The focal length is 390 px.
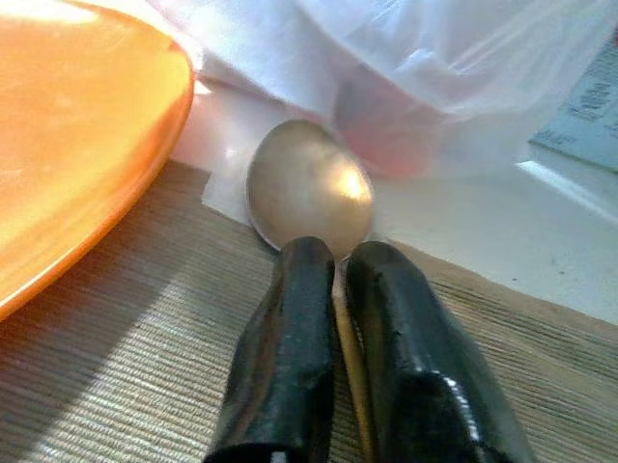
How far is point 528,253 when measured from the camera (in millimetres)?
142

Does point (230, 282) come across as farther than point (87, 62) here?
No

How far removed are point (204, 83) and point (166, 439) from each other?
0.458 ft

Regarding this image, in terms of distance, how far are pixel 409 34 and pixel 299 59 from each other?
3.1 cm

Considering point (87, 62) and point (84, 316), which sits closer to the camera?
point (84, 316)

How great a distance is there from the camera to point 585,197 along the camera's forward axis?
0.183 metres

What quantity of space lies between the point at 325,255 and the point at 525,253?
3.41 inches

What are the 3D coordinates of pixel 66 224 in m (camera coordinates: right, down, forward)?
(-0.062, -0.001, 0.099)

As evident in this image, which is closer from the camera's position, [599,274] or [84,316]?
[84,316]

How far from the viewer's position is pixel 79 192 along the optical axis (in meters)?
0.108

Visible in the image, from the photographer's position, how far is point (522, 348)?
110 millimetres

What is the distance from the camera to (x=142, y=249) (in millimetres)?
106

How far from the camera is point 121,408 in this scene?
0.261ft

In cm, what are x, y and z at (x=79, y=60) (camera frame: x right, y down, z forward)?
(-8.9, -6.5, 15.1)

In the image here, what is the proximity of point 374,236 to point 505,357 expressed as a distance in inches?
2.02

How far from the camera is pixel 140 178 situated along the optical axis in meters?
0.112

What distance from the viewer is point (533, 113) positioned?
12.0 centimetres
